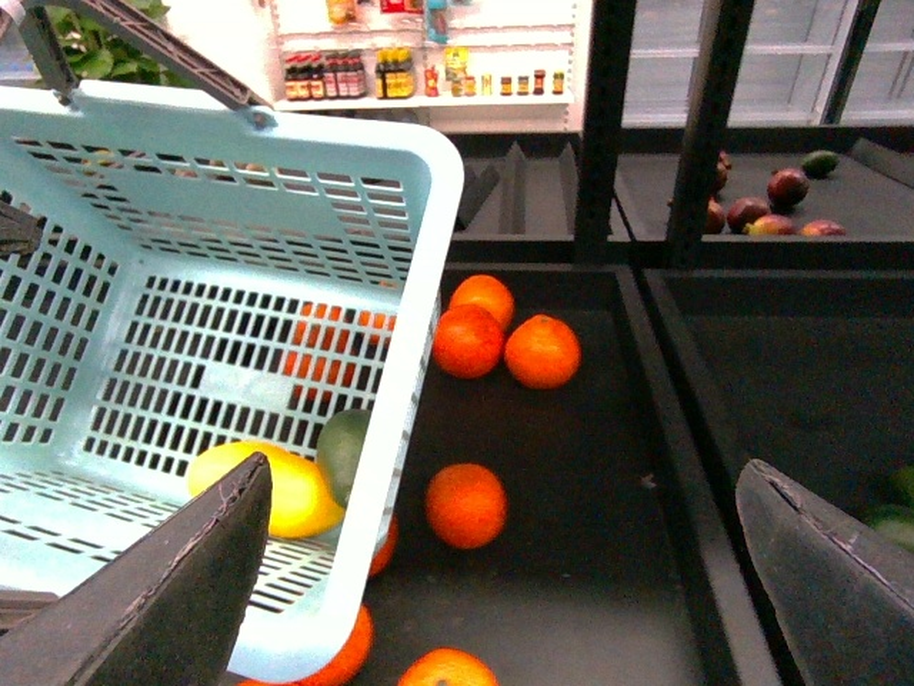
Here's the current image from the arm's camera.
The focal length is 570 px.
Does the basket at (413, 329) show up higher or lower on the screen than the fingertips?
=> higher
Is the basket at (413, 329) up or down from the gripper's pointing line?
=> down
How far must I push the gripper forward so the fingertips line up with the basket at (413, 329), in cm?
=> roughly 18.0 cm
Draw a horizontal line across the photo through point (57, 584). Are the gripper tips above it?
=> yes
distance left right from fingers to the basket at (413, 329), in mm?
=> left by 31 mm
